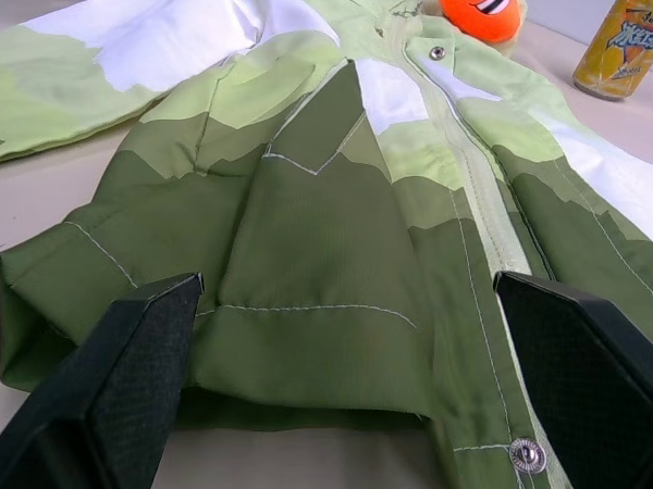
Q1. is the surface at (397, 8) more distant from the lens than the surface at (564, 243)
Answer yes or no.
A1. Yes

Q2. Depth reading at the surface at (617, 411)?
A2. About 64 millimeters

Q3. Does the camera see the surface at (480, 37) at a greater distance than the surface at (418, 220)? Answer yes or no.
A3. Yes

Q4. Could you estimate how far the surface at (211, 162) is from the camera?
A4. About 164 millimeters

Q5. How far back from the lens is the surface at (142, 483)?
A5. About 67 millimeters

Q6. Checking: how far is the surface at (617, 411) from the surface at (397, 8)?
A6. About 391 millimeters

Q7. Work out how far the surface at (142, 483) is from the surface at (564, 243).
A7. About 167 millimeters

